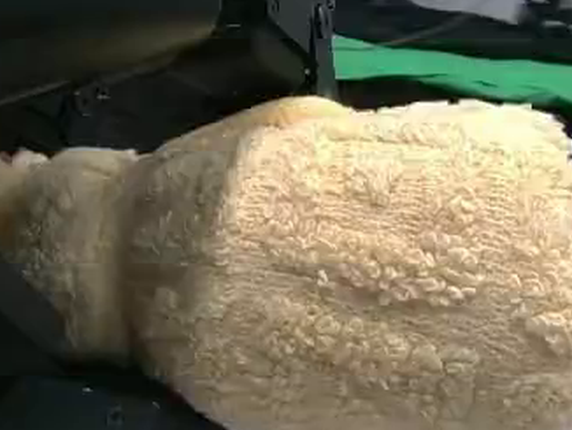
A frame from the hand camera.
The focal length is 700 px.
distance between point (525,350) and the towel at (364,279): 0.024 m
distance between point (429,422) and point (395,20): 1.013 m
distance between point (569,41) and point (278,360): 1.145 m
